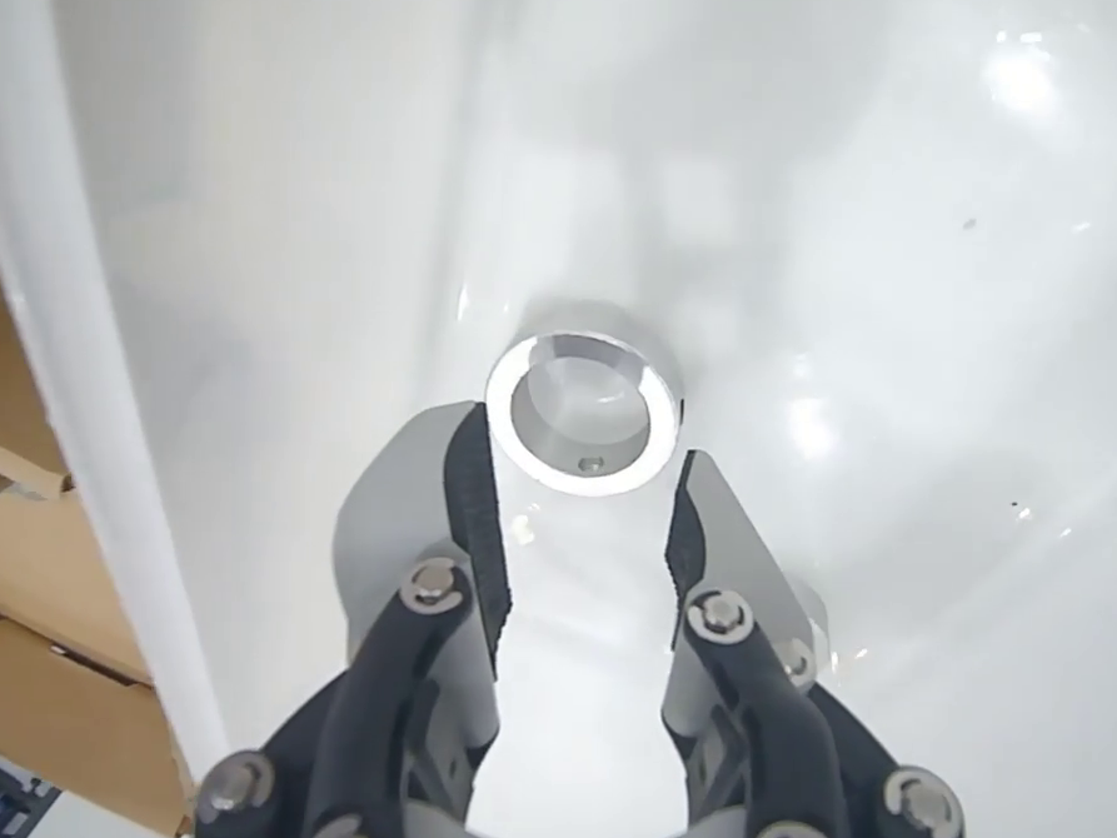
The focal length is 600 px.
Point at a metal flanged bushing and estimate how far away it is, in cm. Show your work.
Location: (583, 399)
Edge pixels: (520, 337), (657, 474)
Size in pixels = √((657 - 520)² + (474 - 337)²) = 194 px
Real size ≈ 5.1 cm
Distance from the camera = focal length · real size / size in pixels = 600 · 5.1 / 194 = 15.8 cm
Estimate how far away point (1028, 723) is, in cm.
20.9
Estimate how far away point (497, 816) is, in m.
0.373
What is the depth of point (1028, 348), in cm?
12.9
